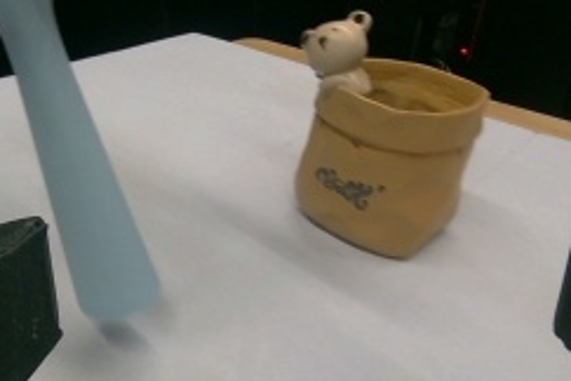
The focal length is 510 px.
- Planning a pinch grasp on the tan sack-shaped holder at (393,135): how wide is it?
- Roughly 7.3 centimeters.
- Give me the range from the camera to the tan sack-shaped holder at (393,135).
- Approximately 21.9 centimeters.
